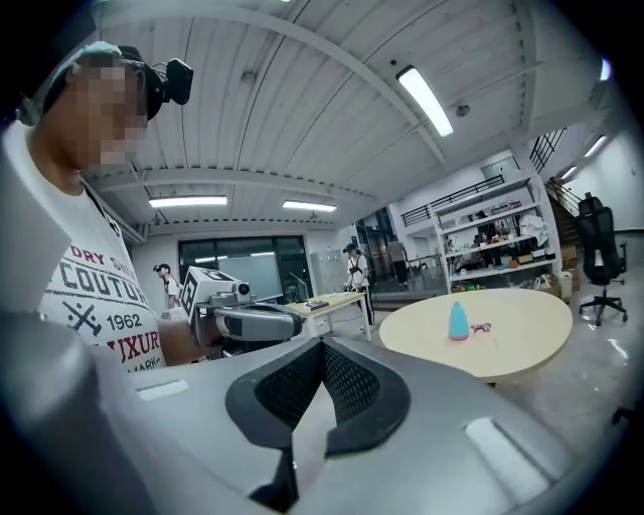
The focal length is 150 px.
### Does the surface at (255, 319) or the surface at (321, 204) sit farther from the camera?
1. the surface at (321, 204)
2. the surface at (255, 319)
1.

### Which has the lower depth value, the surface at (392, 163) or the surface at (226, 253)?
1. the surface at (392, 163)
2. the surface at (226, 253)
1.

### What distance is the surface at (243, 338) from the camera at?
1. 0.14 m
2. 0.24 m
1.

### Which object, the surface at (459, 259) or the surface at (452, 318), has more distance to the camera?
1. the surface at (452, 318)
2. the surface at (459, 259)
2.

### Calculate the distance from the surface at (243, 338) to the surface at (452, 318).
1. 2.10 m
2. 1.43 m
3. 0.97 m
4. 0.66 m
4.

